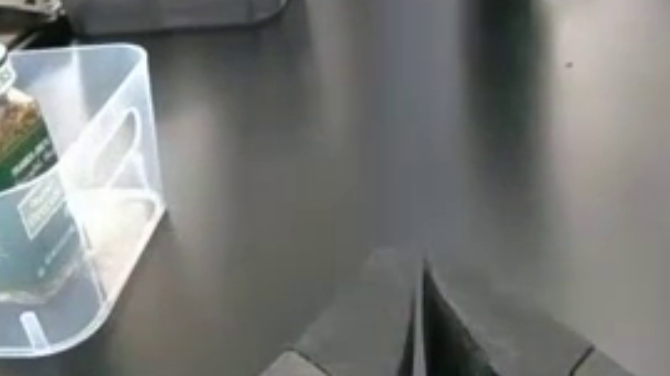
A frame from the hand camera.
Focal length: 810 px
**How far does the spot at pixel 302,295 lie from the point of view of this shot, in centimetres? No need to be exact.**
I'd estimate 35 cm.

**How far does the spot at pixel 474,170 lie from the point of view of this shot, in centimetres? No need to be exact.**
I'd estimate 41 cm.

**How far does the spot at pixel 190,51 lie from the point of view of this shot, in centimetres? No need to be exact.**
I'd estimate 60 cm.

